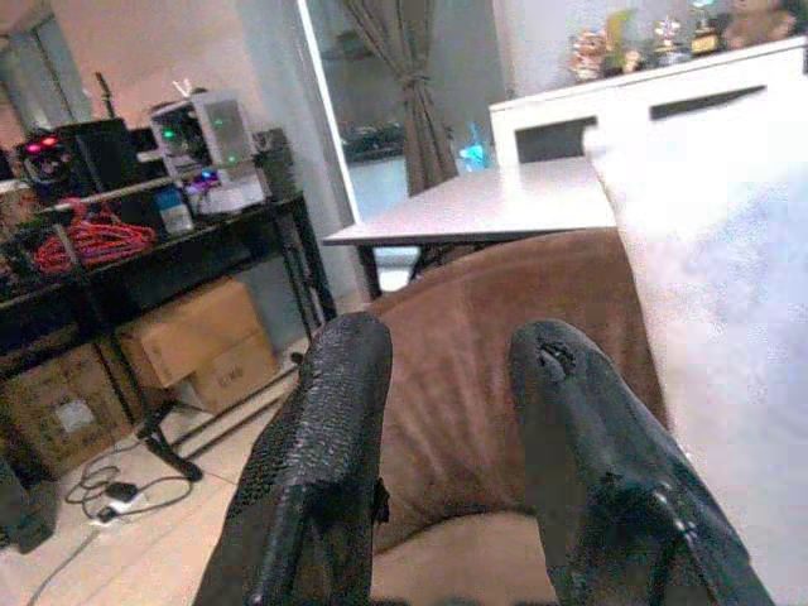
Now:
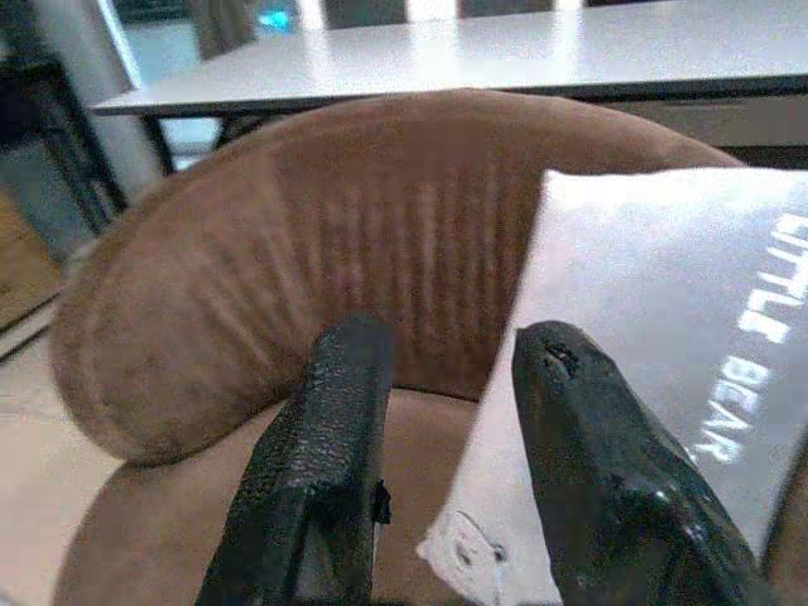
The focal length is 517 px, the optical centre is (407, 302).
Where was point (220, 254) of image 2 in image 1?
[411, 371]
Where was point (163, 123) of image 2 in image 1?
[375, 250]
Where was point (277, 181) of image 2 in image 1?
[466, 307]
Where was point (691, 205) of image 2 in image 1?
out of view
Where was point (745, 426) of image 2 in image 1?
out of view
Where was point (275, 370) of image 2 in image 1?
[451, 486]
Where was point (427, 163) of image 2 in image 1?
[613, 297]
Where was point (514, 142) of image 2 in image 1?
hidden
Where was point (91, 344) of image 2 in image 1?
hidden
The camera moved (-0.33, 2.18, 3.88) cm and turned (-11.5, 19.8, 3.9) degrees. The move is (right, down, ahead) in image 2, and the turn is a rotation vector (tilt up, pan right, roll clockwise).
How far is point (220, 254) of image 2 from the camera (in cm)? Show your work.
Match in image 1: (411, 371)
Lens distortion: small
With the camera's turn undone = (411, 371) rotated by (11.5, -19.8, -3.9) degrees = (227, 273)
Parallax in y = 273 − 254 = 19 px
Pixels from centre = 273 − 302 = -29 px
Depth = (focal length × move down − pixels from centre × move ahead) ÷ parallax = (517 × 2.18 − (-29) × 3.88) ÷ 19 = (1127.06 − (-112.52)) ÷ 19 = 1239.58 ÷ 19 = 65.2 cm
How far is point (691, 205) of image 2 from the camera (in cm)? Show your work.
Match in image 1: out of view, so can't triangulate
Depth by eye ≈ 37.8 cm
